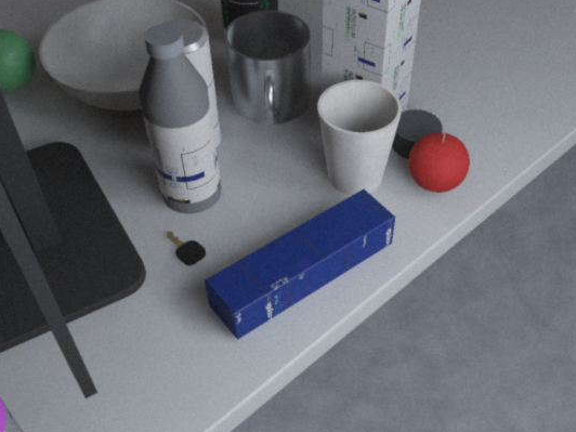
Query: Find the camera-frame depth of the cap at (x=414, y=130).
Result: The camera sees the cap at (x=414, y=130) at a depth of 30in.
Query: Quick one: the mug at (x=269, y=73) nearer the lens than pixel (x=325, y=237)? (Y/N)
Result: N.
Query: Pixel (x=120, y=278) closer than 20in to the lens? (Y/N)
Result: N.
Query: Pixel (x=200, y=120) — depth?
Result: The estimated depth of pixel (x=200, y=120) from the camera is 25in.
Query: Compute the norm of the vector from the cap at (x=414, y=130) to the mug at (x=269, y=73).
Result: Measured point to point, the cap at (x=414, y=130) and the mug at (x=269, y=73) are 6in apart.
